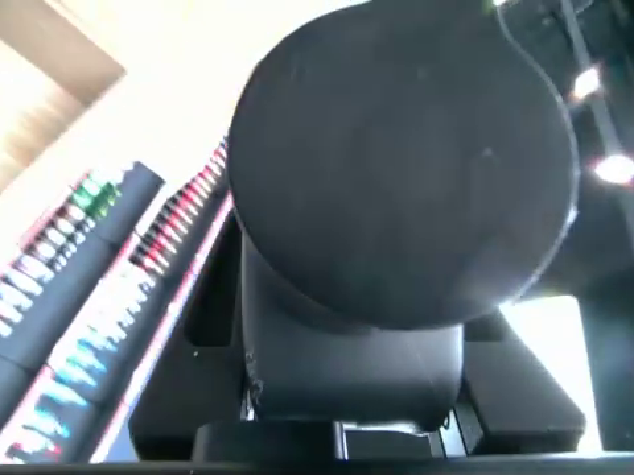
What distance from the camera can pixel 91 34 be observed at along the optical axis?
75.9 cm

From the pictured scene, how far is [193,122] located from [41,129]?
29.4cm

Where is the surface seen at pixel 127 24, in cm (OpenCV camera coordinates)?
(-33.6, -37.9, 73.9)

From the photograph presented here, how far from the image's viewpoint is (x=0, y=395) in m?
0.635

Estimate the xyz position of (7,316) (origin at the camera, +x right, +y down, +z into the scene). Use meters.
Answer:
(-0.512, 0.130, 0.677)

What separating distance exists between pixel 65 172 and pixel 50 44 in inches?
13.12

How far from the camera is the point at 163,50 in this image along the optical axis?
0.764m

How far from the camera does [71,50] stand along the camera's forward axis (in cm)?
77.9

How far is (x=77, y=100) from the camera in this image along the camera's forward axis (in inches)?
33.66

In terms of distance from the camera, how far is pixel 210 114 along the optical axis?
955 mm

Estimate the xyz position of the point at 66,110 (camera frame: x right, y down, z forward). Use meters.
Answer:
(-0.507, -0.259, 0.837)

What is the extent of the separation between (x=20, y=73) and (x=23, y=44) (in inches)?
2.16

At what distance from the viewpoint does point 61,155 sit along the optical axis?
621 millimetres

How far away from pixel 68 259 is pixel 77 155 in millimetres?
237

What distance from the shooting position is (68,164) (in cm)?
62.6

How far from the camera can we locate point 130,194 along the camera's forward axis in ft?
3.050
